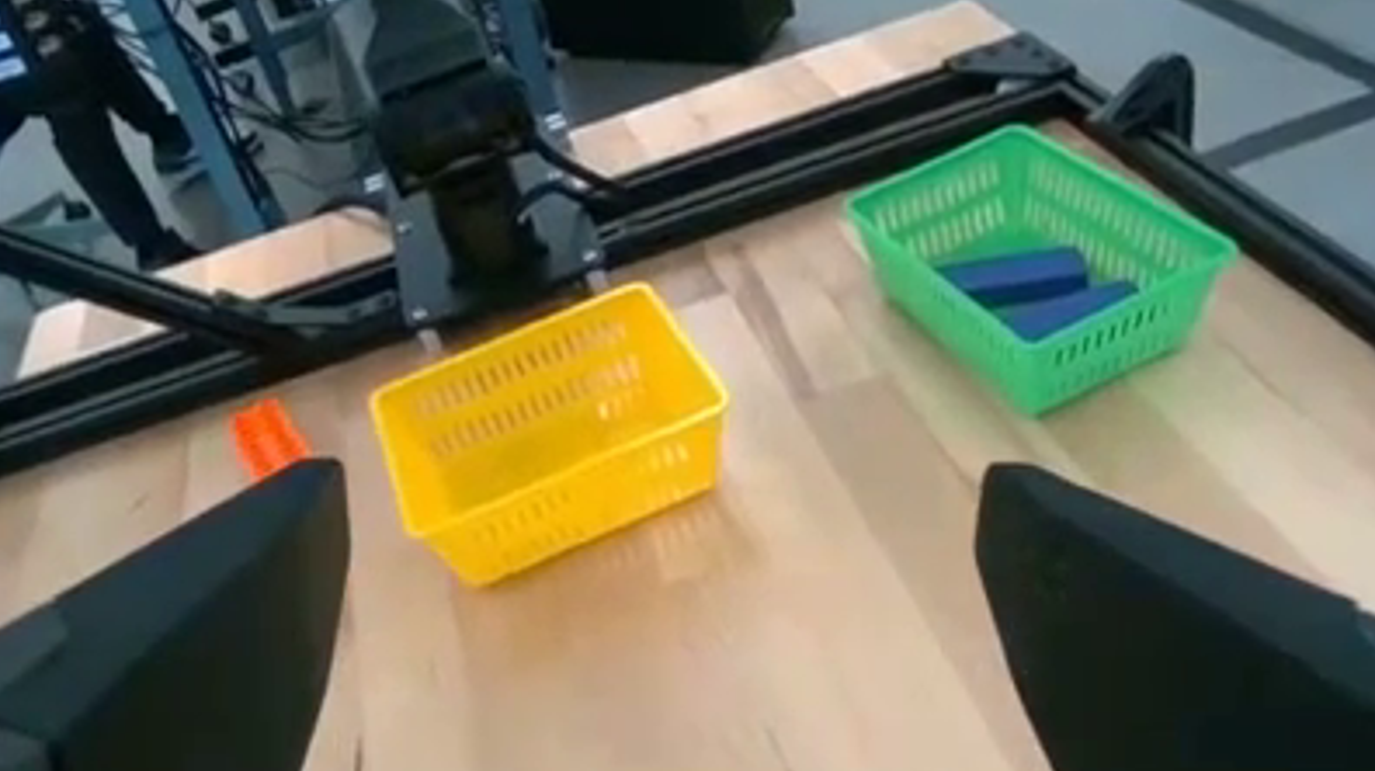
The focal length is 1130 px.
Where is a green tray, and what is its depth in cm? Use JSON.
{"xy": [1005, 196], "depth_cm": 61.6}
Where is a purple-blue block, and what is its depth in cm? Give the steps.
Position in the image: (1043, 272)
Endpoints: (955, 287), (1089, 268)
Size in the image = √((1089 − 955)² + (287 − 268)²) = 135 px
Real size ≈ 6.3 cm
Depth = focal length × real size / size in the image = 1130 × 6.3 / 135 = 52.7 cm
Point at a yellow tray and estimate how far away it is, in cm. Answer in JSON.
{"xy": [550, 435], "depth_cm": 58.6}
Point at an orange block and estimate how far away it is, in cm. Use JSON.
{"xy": [265, 435], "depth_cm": 62.9}
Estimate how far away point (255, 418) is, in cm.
64.4
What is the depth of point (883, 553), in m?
0.479
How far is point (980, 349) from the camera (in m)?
0.528
